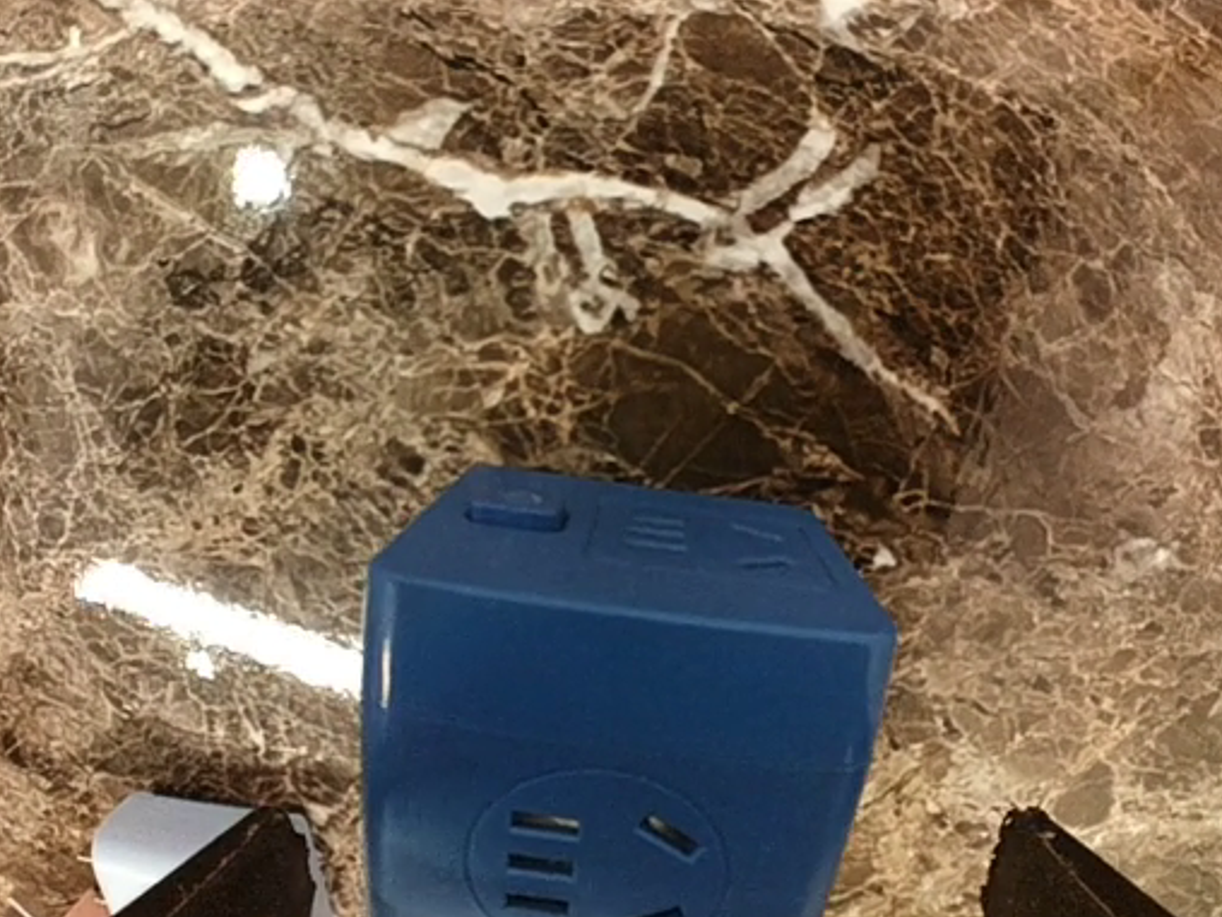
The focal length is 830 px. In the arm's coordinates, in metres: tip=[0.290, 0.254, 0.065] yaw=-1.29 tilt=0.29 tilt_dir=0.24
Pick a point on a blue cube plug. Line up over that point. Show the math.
Blue cube plug: at (626, 699)
Where the gripper would land: (651, 868)
Offset right in the picture ≈ -0.003 m
Offset up in the picture ≈ 0.027 m
Picture right, in the arm's axes = (cos(yaw), sin(yaw)) = (cos(-1.29), sin(-1.29)) = (0.277, -0.961)
Picture up, in the arm's axes = (-sin(yaw), cos(yaw)) = (0.961, 0.277)
Move = offset right × picture right + offset up × picture up = -0.003 × (0.277, -0.961) + 0.027 × (0.961, 0.277) = (0.025, 0.010) m
Target = tip + move = (0.290, 0.254) + (0.025, 0.010) = (0.315, 0.264) m
Distance to move = √(0.025² + 0.010²) = 0.027 m
Lined up to begin with (within 0.02 m)? 0.027 ≥ 0.02, so no
